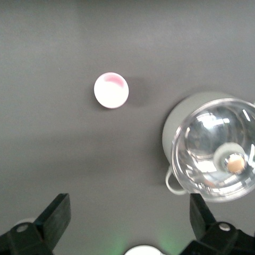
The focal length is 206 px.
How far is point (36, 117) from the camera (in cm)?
54.6
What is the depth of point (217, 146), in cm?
51.7
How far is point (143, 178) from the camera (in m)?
0.61
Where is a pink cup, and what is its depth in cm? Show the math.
Pixel: (111, 90)
Opposite edges: (98, 77), (124, 103)
Size in pixels = sqrt((124 - 98)^2 + (103 - 77)^2) = 37 px
Physical size ≈ 8.8 cm
Depth = focal length * physical size / size in pixels = 206 * 8.8 / 37 = 49.0 cm
